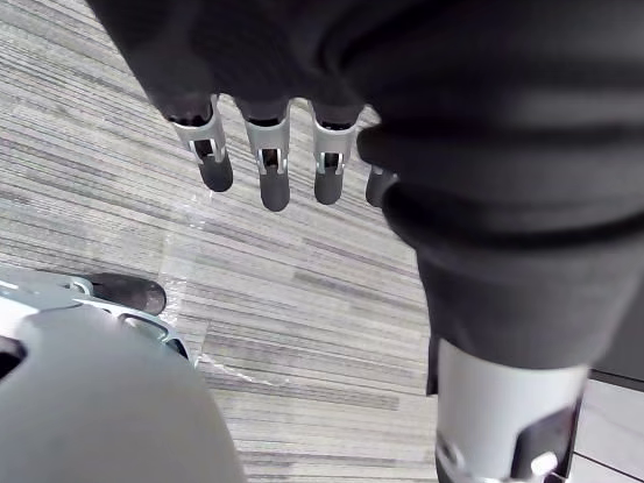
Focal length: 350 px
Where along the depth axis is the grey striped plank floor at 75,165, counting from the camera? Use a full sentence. From where the picture was taken, the grey striped plank floor at 75,165 is about 49.6cm away.
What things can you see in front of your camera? I can see black and silver robot fingers, a thick black ribbed sleeve, smooth white and grey robot parts, and a grey streaked surface.
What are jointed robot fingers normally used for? They are normally used for gripping and handling objects.
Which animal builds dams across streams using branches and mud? A beaver
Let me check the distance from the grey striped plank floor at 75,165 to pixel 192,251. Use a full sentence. In the real scene, the grey striped plank floor at 75,165 and pixel 192,251 are separated by 20.1cm, point to point.
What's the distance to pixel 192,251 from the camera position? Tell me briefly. The image puts pixel 192,251 at a depth of 57.2cm.
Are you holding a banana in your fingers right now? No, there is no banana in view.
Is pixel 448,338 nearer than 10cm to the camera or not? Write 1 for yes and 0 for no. 1
